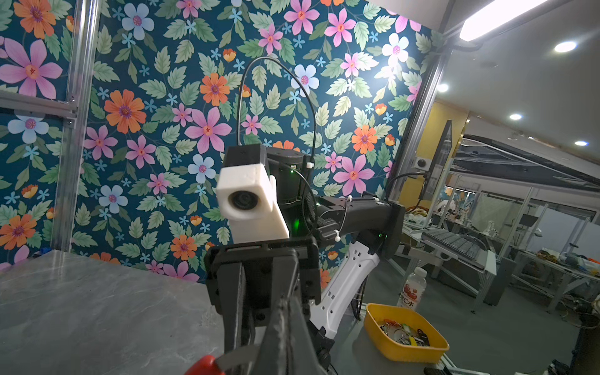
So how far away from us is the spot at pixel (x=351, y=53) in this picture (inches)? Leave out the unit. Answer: 25.8
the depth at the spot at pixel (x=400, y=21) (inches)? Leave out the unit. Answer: 25.6
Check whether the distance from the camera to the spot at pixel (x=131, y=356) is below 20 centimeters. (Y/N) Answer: N
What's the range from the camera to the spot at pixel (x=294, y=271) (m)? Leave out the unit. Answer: 0.162
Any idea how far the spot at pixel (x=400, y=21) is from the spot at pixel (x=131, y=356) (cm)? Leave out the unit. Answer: 107.3
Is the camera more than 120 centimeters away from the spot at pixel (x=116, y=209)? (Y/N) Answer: N
